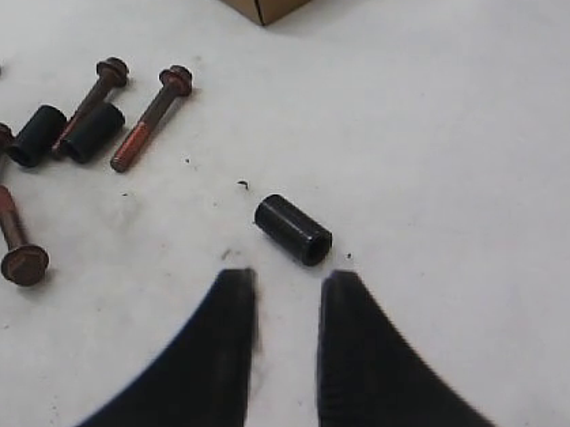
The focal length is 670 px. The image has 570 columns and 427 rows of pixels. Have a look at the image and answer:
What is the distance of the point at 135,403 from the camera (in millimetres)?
80

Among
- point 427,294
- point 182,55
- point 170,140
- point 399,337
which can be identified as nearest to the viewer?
point 399,337

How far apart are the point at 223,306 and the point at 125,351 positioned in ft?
0.624

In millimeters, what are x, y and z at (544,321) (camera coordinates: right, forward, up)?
(96, 253, -40)

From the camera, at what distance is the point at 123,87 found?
0.404 meters

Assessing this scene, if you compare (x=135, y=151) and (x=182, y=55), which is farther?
(x=182, y=55)

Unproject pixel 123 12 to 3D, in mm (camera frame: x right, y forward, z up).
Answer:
(-116, 464, 143)

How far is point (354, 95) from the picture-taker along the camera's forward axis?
0.358m

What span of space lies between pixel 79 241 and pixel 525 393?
0.208 meters

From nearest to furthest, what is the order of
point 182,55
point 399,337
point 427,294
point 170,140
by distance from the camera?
point 399,337
point 427,294
point 170,140
point 182,55

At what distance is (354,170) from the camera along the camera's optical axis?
0.321 m

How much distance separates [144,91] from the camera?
39.6 centimetres

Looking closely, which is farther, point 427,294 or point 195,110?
point 195,110

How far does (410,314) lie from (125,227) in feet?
0.470

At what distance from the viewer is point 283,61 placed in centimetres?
39.0

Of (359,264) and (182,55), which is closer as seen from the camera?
(359,264)

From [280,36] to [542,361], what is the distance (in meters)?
0.249

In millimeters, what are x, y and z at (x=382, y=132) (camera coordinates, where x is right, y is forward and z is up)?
(50, 335, 41)

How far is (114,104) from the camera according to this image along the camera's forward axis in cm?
39.3

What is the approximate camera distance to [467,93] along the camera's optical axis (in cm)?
34.1

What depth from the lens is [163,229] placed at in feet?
1.050

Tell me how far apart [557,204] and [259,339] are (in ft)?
0.451

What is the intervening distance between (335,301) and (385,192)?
0.678ft
